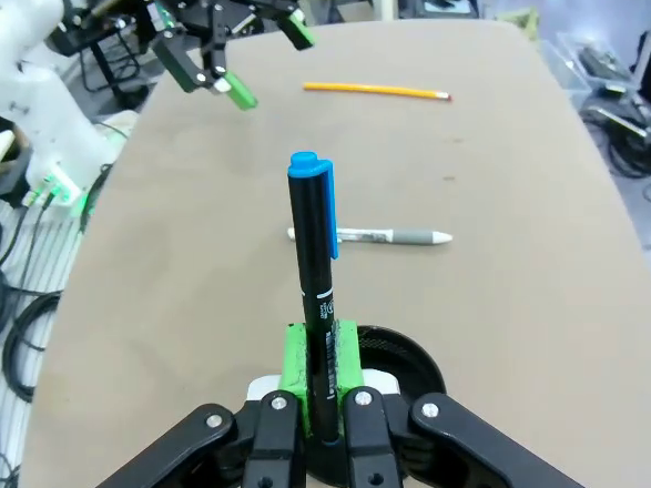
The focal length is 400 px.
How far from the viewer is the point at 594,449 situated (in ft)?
0.676

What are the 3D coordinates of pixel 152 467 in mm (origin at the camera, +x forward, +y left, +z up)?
(71, 37, -47)

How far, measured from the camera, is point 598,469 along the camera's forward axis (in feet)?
0.643

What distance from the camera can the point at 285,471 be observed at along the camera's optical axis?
7.4 cm

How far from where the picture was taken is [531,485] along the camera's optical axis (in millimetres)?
64

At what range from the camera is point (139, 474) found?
6.9 cm

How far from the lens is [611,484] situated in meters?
0.185

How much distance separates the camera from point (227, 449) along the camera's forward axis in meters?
0.084

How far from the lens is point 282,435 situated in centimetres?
8.4

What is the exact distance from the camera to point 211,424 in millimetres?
85
